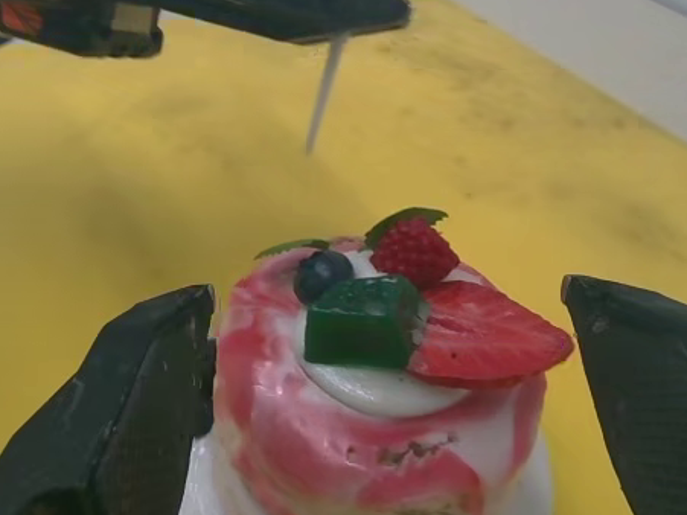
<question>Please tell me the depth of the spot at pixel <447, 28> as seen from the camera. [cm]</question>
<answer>45.6</answer>
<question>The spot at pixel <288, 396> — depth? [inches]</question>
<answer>5.1</answer>
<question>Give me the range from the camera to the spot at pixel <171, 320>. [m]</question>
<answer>0.085</answer>
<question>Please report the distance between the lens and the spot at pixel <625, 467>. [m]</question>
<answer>0.083</answer>
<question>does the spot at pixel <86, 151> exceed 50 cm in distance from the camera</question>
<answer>no</answer>
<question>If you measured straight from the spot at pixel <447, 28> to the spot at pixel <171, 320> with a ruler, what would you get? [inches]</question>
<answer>16.8</answer>
